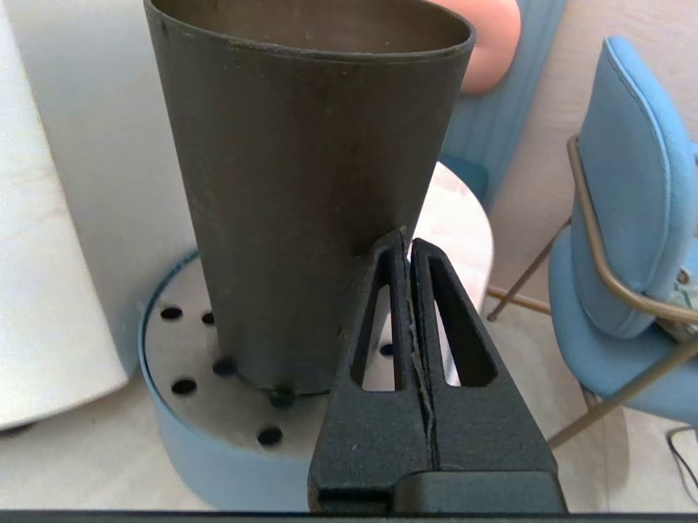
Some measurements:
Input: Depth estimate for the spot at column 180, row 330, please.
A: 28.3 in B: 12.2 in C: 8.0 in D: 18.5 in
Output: C: 8.0 in
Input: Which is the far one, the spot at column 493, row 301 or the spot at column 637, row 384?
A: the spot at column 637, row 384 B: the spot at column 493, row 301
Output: B: the spot at column 493, row 301
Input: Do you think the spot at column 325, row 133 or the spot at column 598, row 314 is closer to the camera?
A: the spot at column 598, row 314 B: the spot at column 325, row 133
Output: B: the spot at column 325, row 133
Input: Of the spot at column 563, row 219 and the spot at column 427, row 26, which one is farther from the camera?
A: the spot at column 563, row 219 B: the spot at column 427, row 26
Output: A: the spot at column 563, row 219
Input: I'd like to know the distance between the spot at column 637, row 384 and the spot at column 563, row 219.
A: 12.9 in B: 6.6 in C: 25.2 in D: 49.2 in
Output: C: 25.2 in
